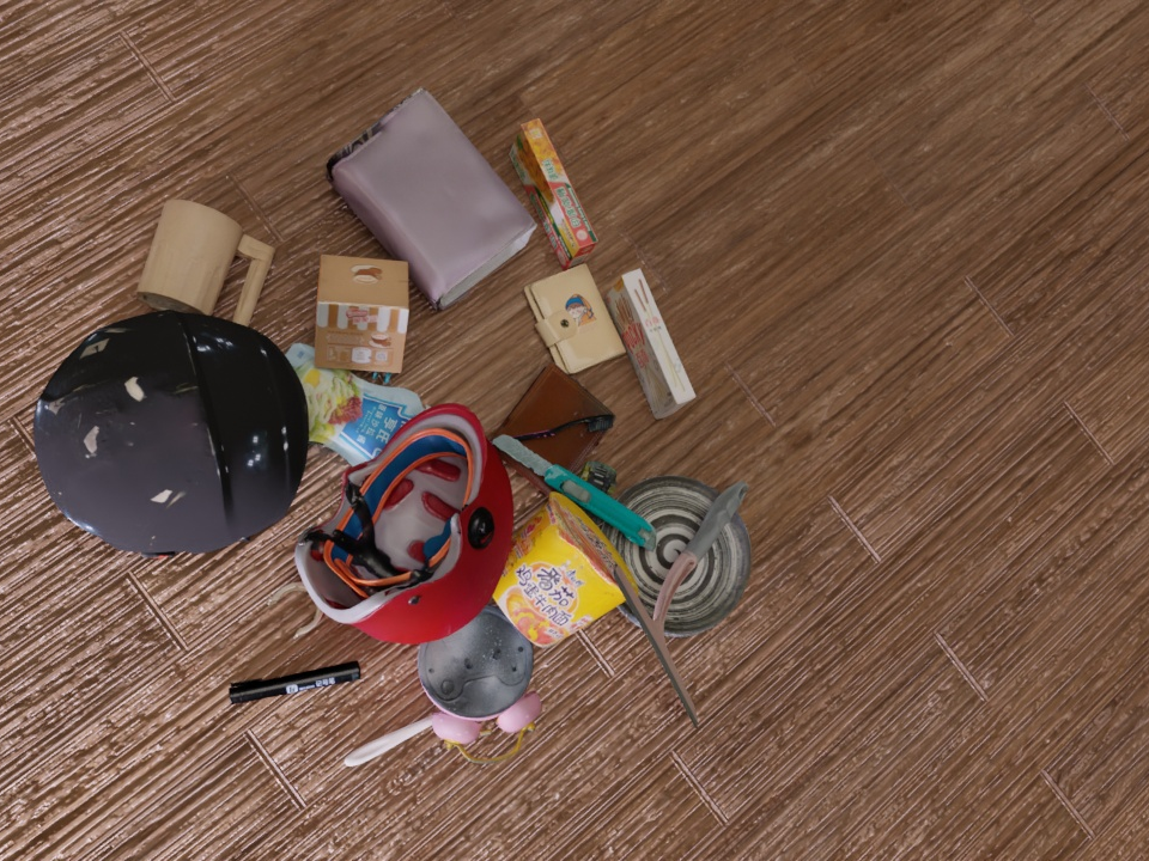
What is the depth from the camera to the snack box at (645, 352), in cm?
122.8
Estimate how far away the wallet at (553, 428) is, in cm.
121.6
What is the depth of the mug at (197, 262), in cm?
115.7
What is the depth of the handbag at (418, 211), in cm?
120.2
